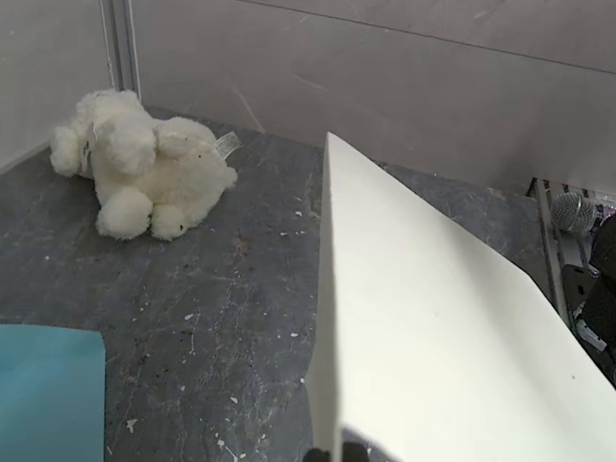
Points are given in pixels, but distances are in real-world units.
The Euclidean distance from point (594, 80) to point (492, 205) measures 8.6 inches.
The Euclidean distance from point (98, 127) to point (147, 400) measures 12.0 inches.
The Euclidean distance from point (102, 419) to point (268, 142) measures 18.8 inches.
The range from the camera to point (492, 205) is 26.9 inches.
